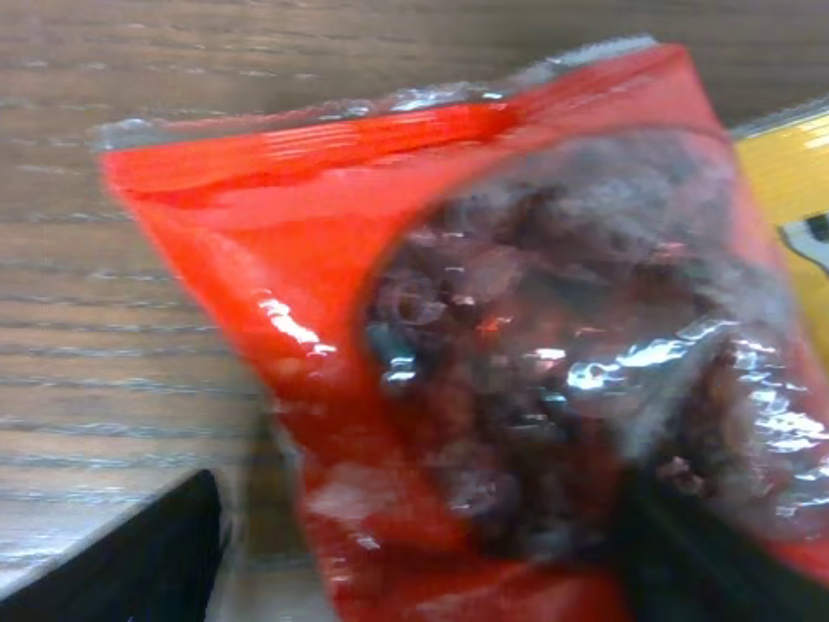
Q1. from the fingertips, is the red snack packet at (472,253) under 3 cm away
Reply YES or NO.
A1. NO

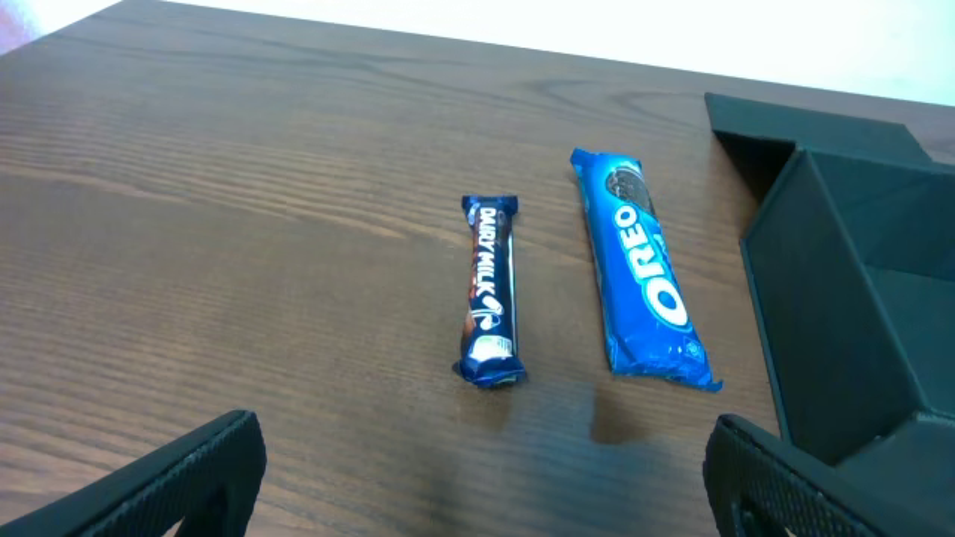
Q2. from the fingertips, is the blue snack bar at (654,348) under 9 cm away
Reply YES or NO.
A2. NO

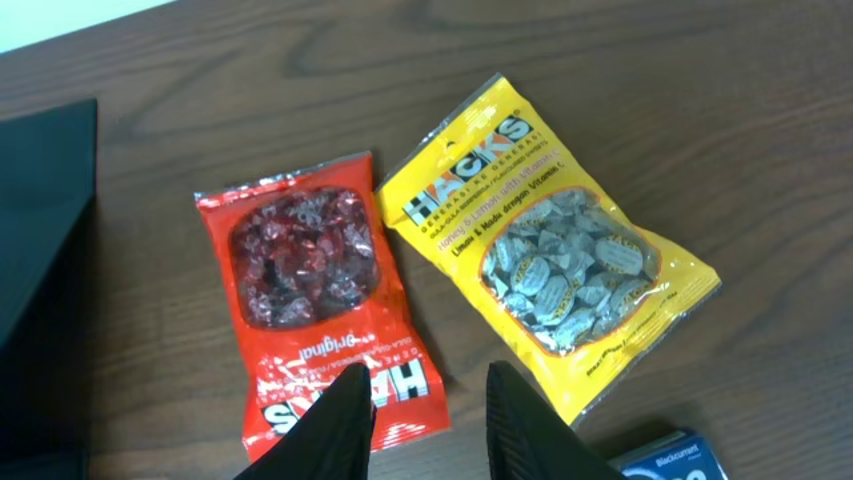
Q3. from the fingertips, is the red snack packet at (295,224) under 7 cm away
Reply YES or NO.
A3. NO

